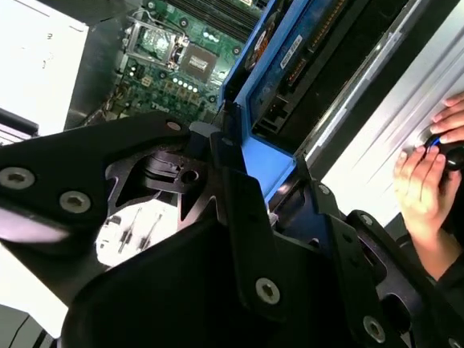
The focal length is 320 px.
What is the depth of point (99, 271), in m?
0.066
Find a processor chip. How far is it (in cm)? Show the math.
Location: (199, 61)
Edge pixels: (183, 55), (212, 70)
Apparent size = sqrt((212 - 183)^2 + (70 - 55)^2) = 33 px
Physical size: about 4.1 cm
Depth = focal length * physical size / apparent size = 320 * 4.1 / 33 = 39.8 cm
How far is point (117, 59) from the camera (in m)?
0.403
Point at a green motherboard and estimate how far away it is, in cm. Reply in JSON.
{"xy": [197, 17], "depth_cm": 38.7}
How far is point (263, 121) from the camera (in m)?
0.136
